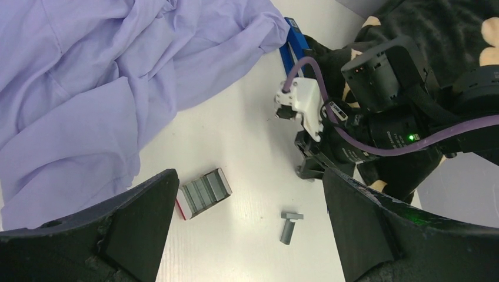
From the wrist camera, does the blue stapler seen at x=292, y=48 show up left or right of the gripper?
right
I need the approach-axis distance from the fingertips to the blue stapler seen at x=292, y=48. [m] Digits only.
0.362
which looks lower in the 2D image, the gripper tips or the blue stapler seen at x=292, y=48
the gripper tips
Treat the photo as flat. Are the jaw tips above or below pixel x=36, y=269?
above
